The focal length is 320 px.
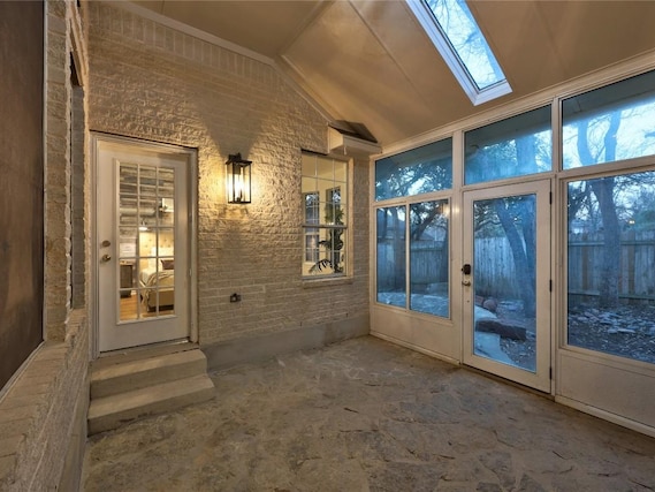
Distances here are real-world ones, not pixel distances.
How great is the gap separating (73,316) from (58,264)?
27.2 inches

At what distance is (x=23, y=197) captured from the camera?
123cm

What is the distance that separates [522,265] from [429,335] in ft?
4.61

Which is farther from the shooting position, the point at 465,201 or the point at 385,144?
the point at 385,144

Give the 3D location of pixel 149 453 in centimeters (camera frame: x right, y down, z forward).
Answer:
(-120, 140, 222)

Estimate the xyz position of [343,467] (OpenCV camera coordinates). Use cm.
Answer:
(11, 141, 204)

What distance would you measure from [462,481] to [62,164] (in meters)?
2.79

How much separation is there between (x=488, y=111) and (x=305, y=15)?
209cm

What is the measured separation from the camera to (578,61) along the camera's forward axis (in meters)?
2.52

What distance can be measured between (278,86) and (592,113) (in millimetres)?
3232

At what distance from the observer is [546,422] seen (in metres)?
2.44

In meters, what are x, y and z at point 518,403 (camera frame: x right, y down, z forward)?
(1.66, 1.37, 2.72)

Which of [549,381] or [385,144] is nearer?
[549,381]

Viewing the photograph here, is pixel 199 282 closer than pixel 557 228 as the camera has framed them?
No

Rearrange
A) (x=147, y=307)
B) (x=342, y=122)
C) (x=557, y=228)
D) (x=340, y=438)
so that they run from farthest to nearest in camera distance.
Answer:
(x=342, y=122), (x=147, y=307), (x=557, y=228), (x=340, y=438)

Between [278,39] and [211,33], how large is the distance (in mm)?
701

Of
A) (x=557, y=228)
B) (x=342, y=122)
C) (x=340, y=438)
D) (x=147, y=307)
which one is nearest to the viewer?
(x=340, y=438)

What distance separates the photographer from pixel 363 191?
4727 mm

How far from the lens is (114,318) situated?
3.13 metres

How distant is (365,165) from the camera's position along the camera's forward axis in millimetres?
4761

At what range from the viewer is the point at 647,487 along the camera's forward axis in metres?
1.79

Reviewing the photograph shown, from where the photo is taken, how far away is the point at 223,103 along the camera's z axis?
141 inches

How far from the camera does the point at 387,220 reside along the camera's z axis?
4.59 meters
